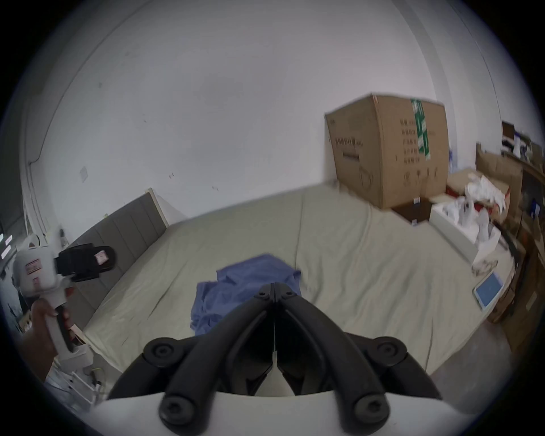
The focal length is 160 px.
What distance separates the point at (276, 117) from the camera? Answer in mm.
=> 968 millimetres
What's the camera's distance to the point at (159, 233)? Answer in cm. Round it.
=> 114 centimetres
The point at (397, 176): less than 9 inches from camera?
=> no
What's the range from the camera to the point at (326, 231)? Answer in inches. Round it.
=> 24 inches
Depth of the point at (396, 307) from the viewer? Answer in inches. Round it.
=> 10 inches
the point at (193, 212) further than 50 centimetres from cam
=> yes
